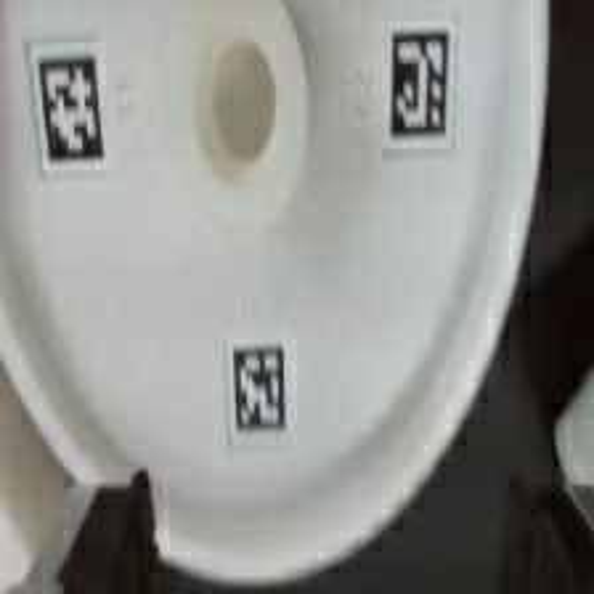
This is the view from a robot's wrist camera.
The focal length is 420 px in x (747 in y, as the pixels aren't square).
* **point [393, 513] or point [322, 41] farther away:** point [393, 513]
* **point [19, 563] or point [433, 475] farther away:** point [433, 475]
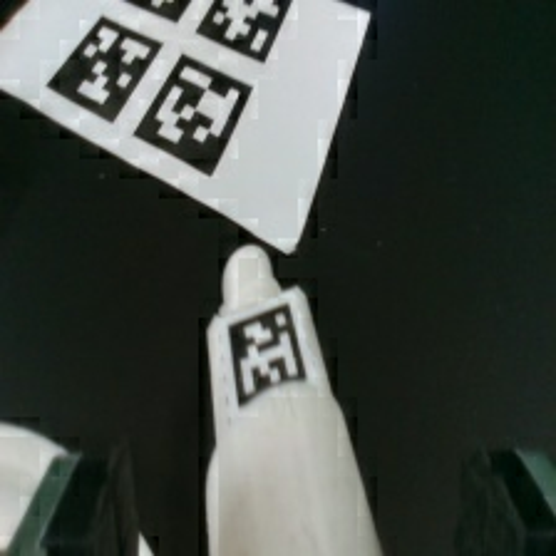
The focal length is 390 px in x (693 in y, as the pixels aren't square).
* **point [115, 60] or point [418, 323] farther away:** point [115, 60]
